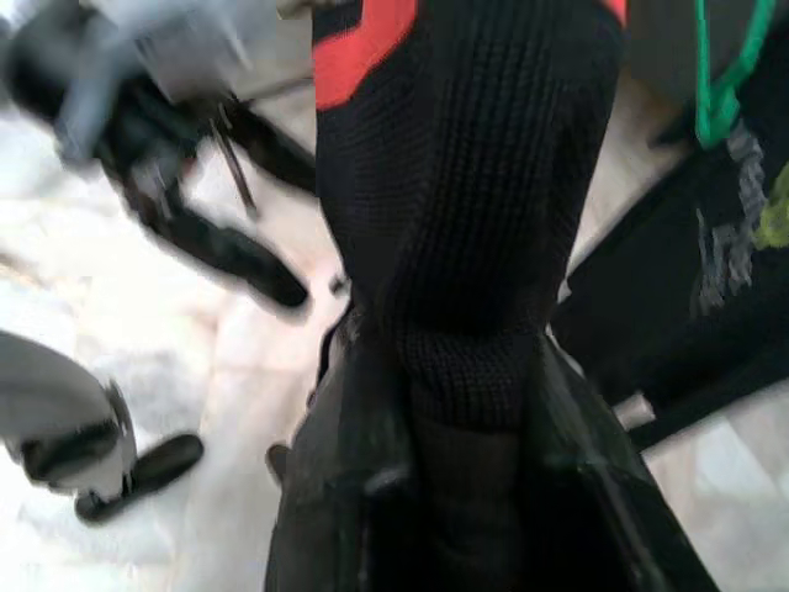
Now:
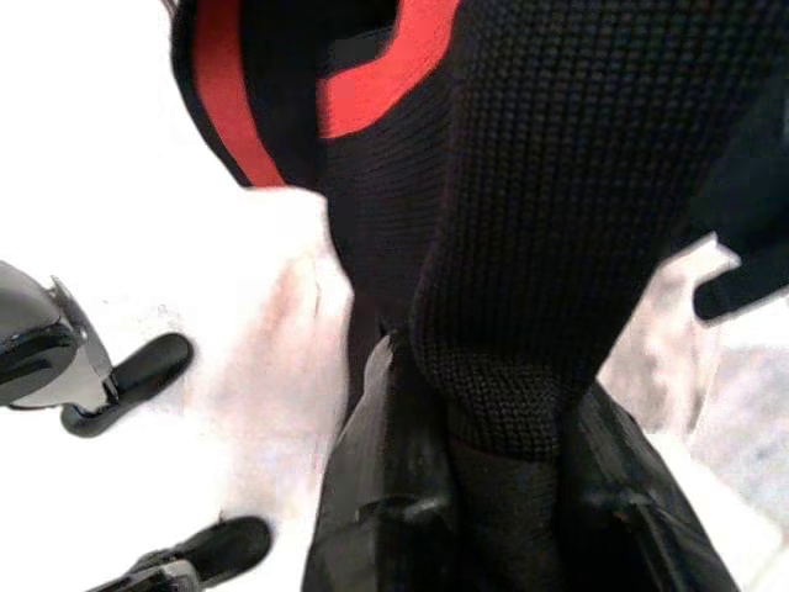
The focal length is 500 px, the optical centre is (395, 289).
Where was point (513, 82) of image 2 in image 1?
on the gripper
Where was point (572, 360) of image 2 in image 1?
on the gripper
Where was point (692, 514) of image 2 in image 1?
on the gripper
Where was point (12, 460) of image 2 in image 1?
[56, 539]
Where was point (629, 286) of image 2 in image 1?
on the gripper
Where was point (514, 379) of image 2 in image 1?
on the gripper
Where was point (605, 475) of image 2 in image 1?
on the gripper
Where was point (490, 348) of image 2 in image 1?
on the gripper
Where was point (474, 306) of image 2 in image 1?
on the gripper
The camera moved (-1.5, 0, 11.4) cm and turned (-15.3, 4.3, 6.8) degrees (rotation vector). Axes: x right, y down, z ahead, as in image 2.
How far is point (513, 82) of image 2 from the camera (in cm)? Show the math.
Same point in image 1: it moves with the camera, so can't triangulate
Depth ≈ 5.4 cm
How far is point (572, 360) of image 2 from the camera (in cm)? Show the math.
Same point in image 1: it moves with the camera, so can't triangulate
Depth ≈ 6.0 cm
